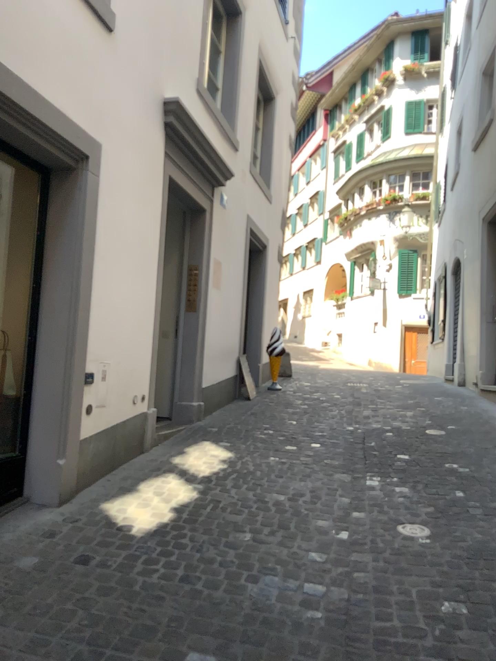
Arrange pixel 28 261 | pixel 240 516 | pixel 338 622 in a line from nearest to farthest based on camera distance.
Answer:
pixel 338 622 → pixel 240 516 → pixel 28 261

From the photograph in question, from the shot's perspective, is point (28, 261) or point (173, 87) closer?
point (28, 261)

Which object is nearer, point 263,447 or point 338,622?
point 338,622

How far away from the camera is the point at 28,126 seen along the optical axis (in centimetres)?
292

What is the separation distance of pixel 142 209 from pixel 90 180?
0.94 meters

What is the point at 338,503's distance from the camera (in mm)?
3541

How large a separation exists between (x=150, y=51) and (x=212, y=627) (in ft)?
13.1

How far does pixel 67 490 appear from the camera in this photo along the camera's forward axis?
3.38m

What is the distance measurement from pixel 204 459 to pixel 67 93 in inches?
108

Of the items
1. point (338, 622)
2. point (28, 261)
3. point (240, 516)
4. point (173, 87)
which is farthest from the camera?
point (173, 87)

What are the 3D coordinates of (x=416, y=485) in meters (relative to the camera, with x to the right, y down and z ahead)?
(1.18, 1.11, 3.88)

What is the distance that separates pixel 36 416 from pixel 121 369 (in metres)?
0.86

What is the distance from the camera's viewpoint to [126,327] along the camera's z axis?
4.16 m

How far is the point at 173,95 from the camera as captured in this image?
4.70 meters

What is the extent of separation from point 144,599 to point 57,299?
1.85 m

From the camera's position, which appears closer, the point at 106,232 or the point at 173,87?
the point at 106,232

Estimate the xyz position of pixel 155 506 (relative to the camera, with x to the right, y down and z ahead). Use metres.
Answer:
(-0.57, 1.07, 3.31)

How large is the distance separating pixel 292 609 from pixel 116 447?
2.08m

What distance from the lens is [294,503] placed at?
351 centimetres

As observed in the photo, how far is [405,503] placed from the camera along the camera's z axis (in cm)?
356

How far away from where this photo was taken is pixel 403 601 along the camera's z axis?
7.93 ft

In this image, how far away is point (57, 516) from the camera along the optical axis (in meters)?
3.08

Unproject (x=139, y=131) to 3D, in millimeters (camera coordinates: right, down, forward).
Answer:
(-834, -1500, 4184)
